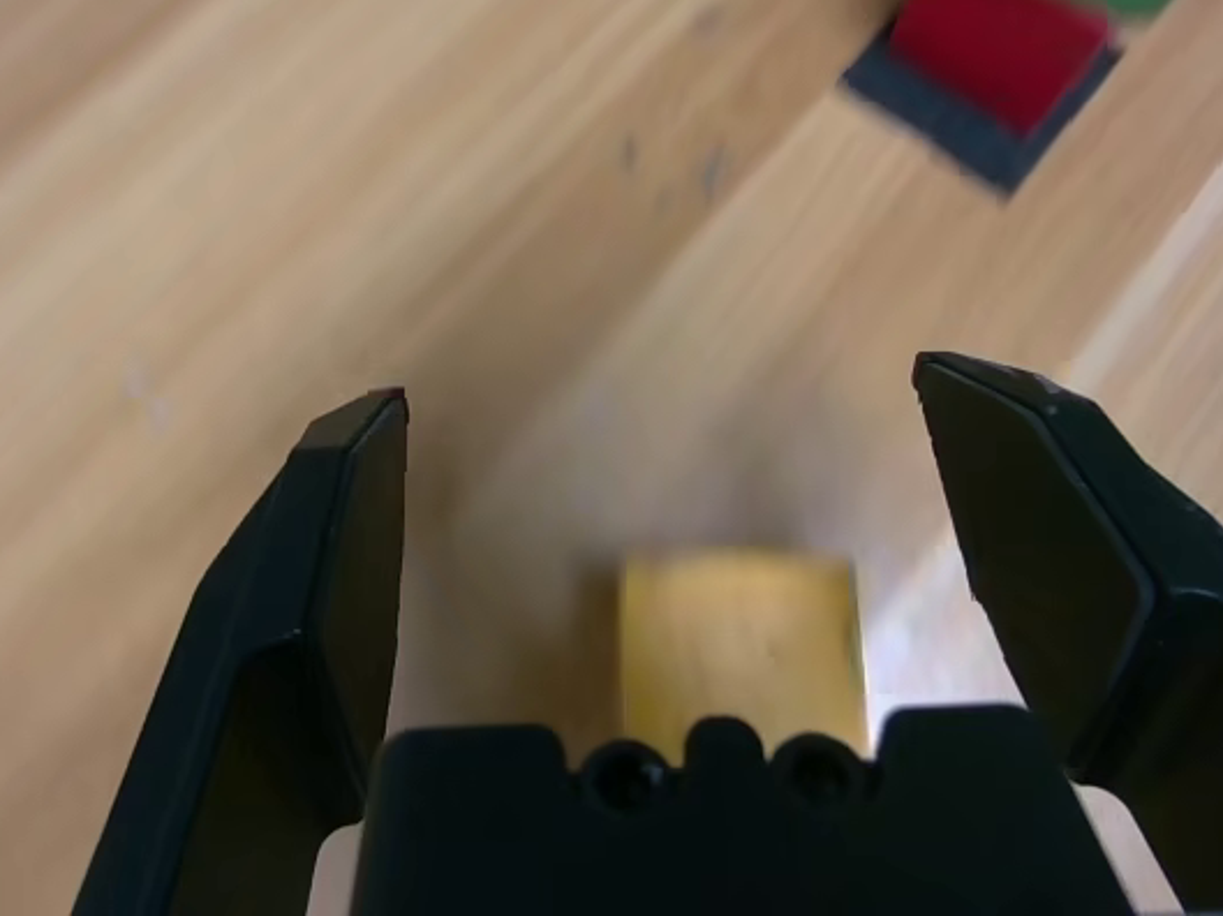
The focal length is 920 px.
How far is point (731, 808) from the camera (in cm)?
5.8
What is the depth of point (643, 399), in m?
0.193
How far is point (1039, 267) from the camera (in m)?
0.203
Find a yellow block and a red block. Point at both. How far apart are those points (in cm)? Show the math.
Yellow block: at (750, 637), depth ~ 16.9 cm
Red block: at (1002, 42), depth ~ 19.6 cm
Difference in the image plane ~ 13.5 cm
Depth difference = 19.6 - 16.9 = 2.7 cm
Distance = sqrt(difference in the image plane**2 + depth difference**2) = sqrt(13.5**2 + 2.7**2) = 13.8 cm
